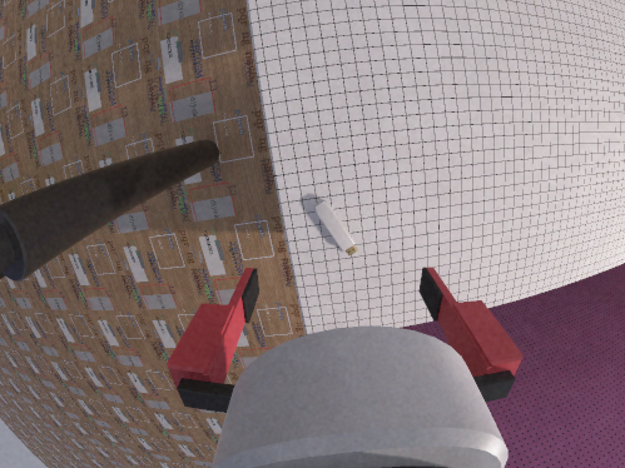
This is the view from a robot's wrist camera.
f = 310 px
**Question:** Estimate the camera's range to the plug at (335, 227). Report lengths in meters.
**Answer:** In this image, the depth of the plug at (335, 227) is roughly 0.226 m.

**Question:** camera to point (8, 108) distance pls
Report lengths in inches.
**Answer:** The camera sees point (8, 108) at a depth of 32.7 in.

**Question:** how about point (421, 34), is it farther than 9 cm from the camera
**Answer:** Yes.

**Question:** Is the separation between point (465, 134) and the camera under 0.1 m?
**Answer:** No.

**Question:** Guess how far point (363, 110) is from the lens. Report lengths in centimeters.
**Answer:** Along the camera's viewing axis, point (363, 110) is 20.2 cm out.

